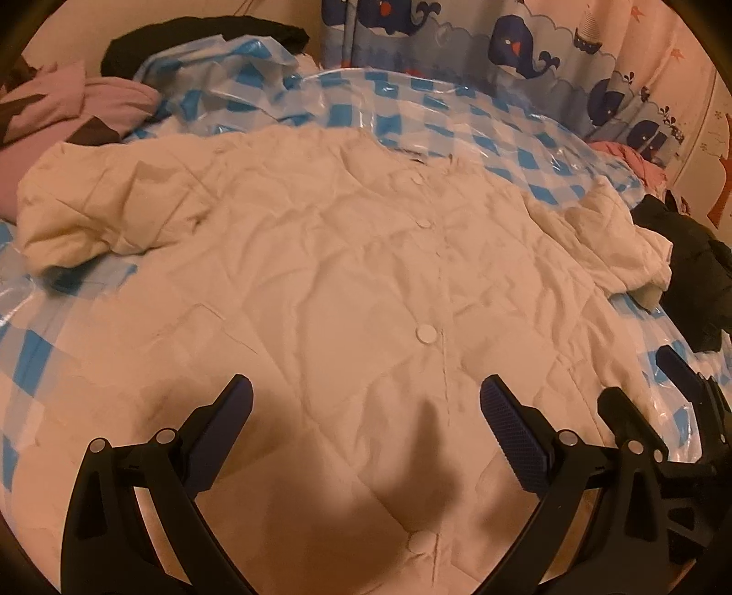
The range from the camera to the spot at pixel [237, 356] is 5.9 inches.
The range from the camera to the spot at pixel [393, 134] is 17.7 inches.
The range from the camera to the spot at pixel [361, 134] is 15.0 inches.
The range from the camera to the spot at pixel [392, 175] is 12.7 inches.
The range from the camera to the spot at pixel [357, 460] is 5.0 inches.
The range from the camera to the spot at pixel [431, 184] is 12.9 inches.
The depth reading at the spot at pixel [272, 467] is 4.7 inches.
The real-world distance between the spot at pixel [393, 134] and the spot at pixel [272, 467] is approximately 20.3 inches.
